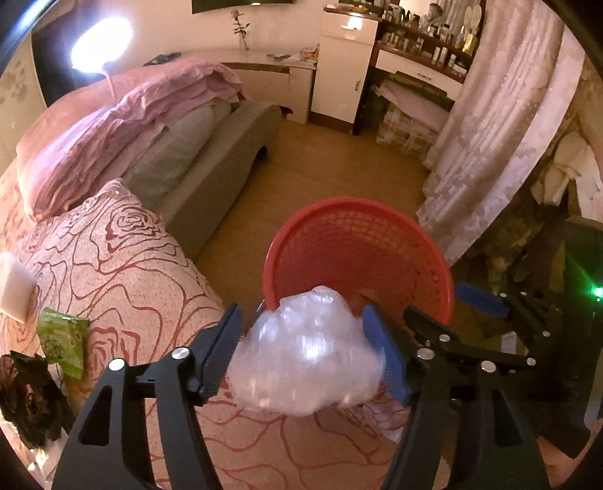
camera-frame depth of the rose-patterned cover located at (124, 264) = 6.1 inches.
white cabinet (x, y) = (345, 63)
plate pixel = No plate in this image.
